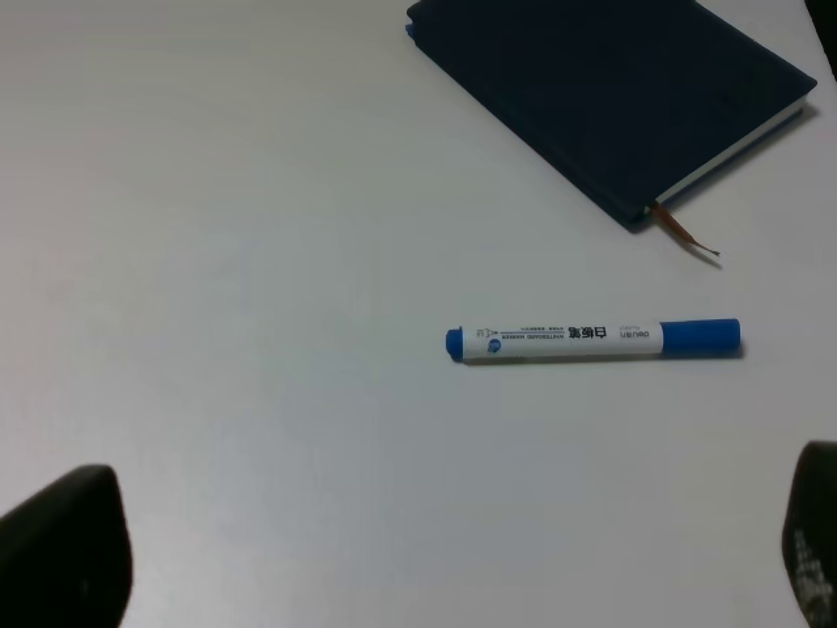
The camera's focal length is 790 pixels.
Q1. Suppose the notebook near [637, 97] gets flicked horizontally so it leaves the picture as soon as possible. Does it go right or left?
A1. right

Q2. Between the notebook and the image centre, which has the larger pixel x-coordinate, the object or the centre?
A2. the object

